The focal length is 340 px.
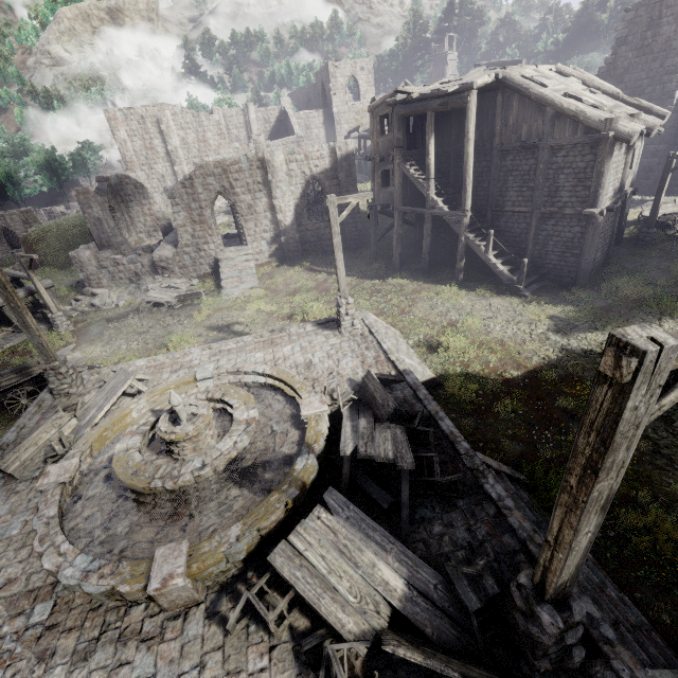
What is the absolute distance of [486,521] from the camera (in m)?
6.15

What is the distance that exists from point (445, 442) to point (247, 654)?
17.2 feet

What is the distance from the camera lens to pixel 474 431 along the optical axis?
32.6 feet

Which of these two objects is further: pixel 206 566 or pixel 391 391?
pixel 391 391

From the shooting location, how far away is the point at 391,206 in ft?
68.7

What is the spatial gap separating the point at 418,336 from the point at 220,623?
11.8 m

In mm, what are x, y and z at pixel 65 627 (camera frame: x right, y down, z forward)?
(-4475, 4717, 5539)

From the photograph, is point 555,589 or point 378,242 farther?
point 378,242

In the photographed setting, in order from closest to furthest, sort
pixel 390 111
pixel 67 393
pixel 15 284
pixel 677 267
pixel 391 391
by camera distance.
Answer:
pixel 391 391
pixel 67 393
pixel 677 267
pixel 390 111
pixel 15 284

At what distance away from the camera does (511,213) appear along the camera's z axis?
58.6ft

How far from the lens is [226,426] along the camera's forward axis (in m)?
7.94

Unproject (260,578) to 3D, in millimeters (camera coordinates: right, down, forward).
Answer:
(-1350, 4106, 5801)

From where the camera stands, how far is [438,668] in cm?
411

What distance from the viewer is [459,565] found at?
16.4 feet

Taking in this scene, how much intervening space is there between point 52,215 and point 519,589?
8018 cm

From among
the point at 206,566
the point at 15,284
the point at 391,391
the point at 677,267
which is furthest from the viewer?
the point at 15,284

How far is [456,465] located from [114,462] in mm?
7161

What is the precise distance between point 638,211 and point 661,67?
28.3ft

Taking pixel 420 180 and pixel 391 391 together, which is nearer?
pixel 391 391

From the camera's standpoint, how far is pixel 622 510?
7.30m

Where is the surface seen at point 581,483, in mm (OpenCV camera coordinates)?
(2162, 1291, 3027)

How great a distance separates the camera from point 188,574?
209 inches

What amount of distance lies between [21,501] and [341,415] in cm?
771
